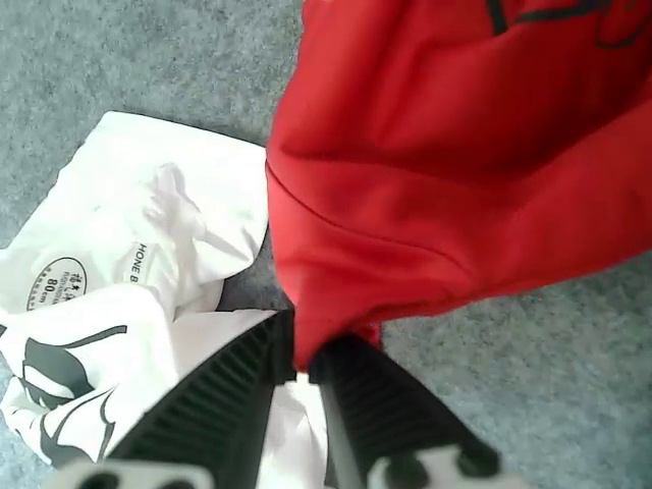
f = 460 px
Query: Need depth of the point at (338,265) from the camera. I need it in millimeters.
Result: 133 mm.
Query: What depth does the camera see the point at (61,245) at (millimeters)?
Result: 210 mm.
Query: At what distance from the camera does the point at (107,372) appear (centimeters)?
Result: 20 cm.
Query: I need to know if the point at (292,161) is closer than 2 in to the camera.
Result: No.
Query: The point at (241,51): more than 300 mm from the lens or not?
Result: No.
